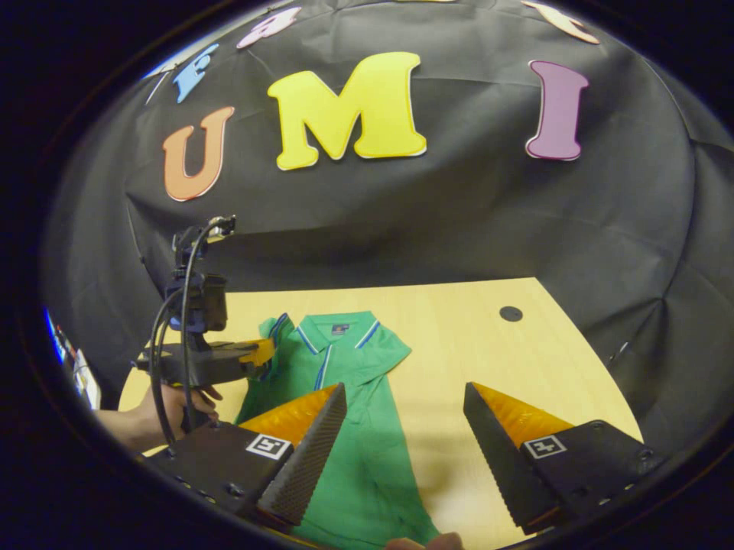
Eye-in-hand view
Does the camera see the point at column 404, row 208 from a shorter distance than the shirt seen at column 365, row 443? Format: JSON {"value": false}
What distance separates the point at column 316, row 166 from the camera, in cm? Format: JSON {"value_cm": 49.1}
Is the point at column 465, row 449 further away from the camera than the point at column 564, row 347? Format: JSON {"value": false}
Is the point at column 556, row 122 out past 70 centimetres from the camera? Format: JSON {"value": false}
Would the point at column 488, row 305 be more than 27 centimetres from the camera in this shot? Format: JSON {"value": true}
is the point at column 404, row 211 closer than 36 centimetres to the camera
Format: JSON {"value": false}
